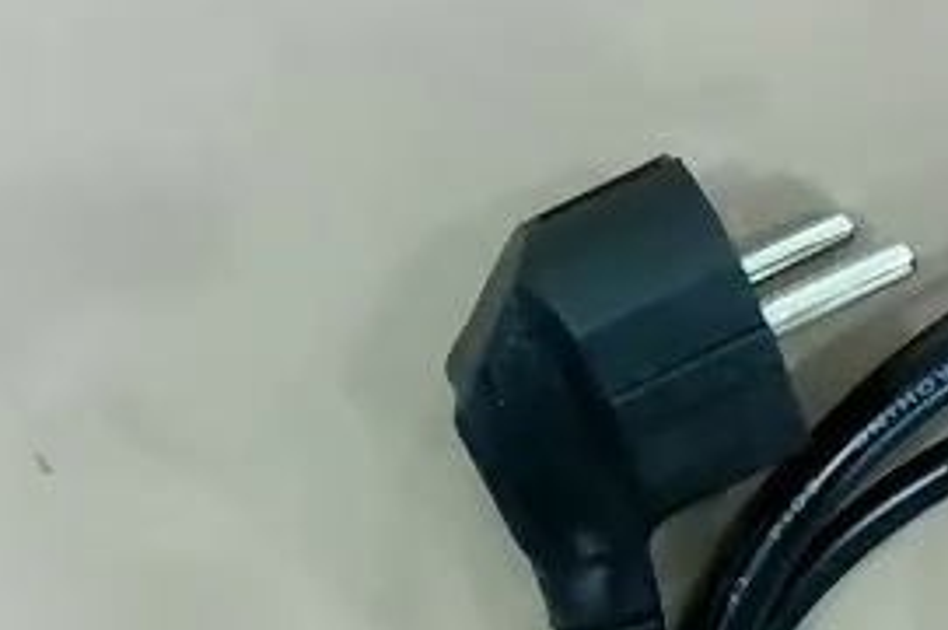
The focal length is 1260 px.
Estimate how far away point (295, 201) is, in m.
0.160
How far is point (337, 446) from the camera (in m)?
0.170
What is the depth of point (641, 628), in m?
0.148
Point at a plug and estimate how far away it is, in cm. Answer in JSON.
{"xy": [617, 362], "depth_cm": 12.6}
